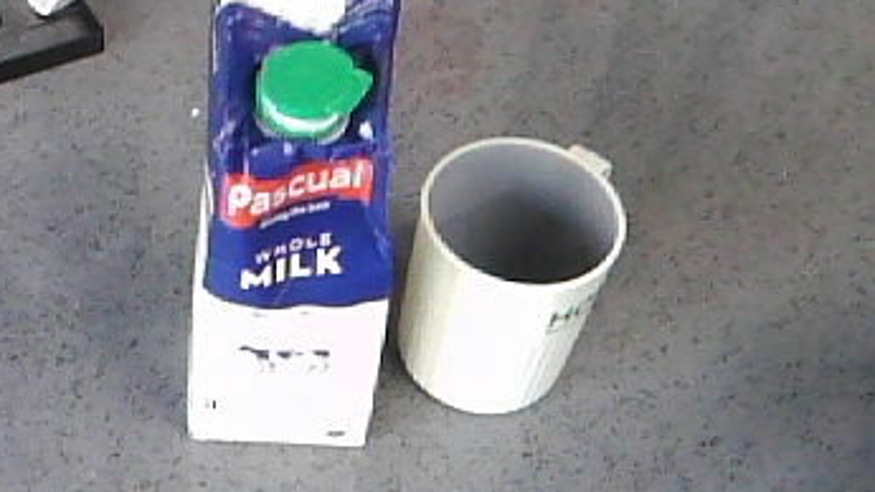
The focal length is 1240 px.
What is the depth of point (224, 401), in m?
0.506
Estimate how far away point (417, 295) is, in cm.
52.1
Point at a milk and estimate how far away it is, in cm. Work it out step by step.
Location: (290, 209)
Edges: (202, 200), (387, 211)
Size in the image = sqrt((387 - 202)^2 + (211 - 200)^2) = 185 px
Real size ≈ 6.3 cm
Distance = focal length * real size / size in the image = 1240 * 6.3 / 185 = 42.2 cm
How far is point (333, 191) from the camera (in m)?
0.415
